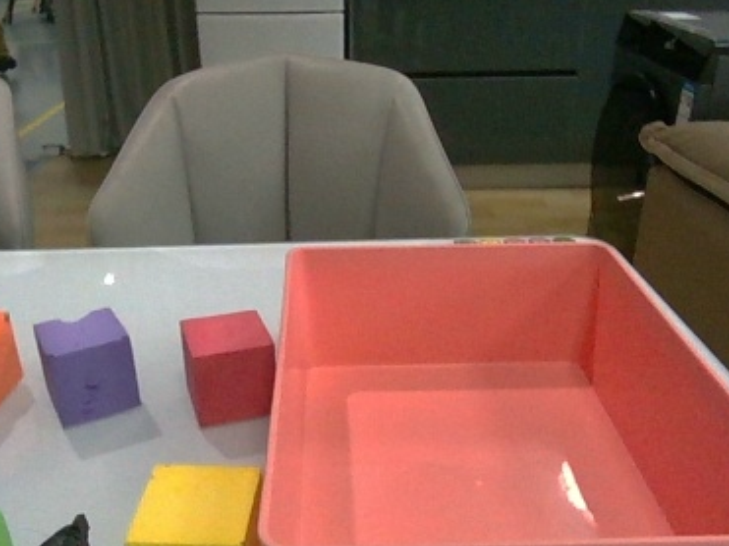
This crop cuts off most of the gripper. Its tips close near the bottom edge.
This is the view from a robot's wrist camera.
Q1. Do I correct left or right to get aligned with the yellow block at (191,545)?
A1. Left.

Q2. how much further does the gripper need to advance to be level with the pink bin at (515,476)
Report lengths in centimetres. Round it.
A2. 34 cm.

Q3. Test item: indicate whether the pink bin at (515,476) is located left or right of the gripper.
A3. Right.

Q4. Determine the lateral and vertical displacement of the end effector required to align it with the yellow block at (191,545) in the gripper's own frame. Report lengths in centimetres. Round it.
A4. Left 7 cm, then down 20 cm.

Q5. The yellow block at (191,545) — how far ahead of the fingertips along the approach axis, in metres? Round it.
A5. 0.21 m.

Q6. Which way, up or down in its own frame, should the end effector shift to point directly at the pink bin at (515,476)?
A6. Down.

